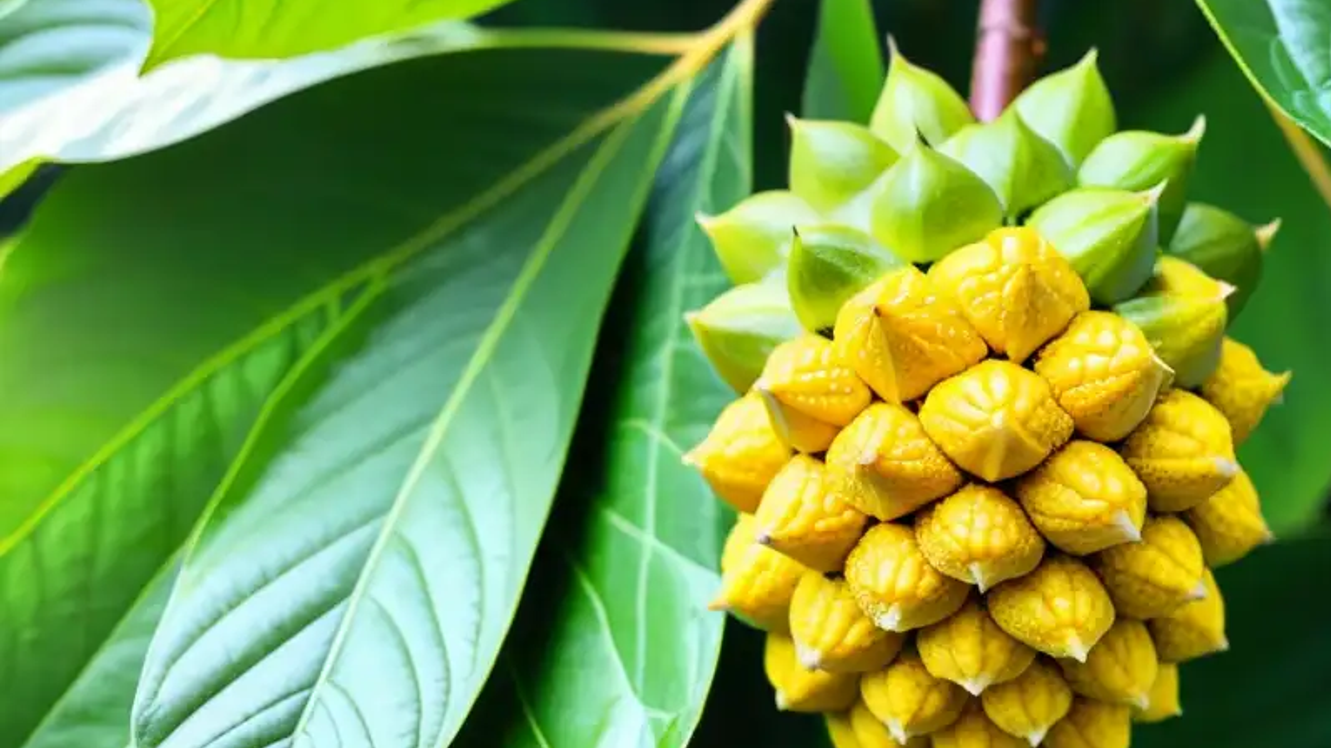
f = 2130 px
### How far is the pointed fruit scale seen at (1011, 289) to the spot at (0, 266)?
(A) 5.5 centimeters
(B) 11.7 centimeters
B

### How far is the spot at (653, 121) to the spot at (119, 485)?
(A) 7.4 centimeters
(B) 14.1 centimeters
A

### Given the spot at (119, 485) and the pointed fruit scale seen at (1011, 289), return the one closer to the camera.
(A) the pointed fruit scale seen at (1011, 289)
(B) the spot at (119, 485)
A

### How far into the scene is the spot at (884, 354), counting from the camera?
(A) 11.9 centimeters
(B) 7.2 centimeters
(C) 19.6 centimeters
C

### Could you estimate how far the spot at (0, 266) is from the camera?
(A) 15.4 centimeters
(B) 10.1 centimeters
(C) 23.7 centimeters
C

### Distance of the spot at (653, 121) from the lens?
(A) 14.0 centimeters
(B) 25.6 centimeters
B

